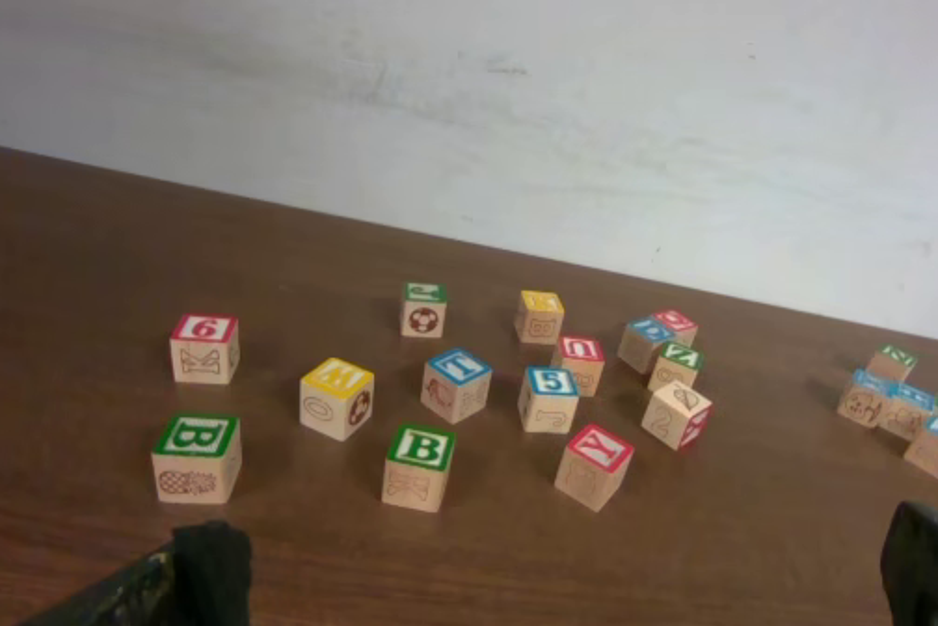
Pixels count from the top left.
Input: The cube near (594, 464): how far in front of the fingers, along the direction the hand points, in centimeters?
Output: 19.4
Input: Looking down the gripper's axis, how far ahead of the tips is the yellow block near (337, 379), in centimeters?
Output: 22.5
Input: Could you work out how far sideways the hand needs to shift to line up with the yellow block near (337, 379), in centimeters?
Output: left by 11.9
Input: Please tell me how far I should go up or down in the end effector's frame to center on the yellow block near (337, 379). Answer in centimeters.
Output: down by 9.9
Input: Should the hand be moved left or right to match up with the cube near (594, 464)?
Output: right
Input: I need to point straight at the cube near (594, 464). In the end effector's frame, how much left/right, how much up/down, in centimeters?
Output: right by 2.5, down by 13.5
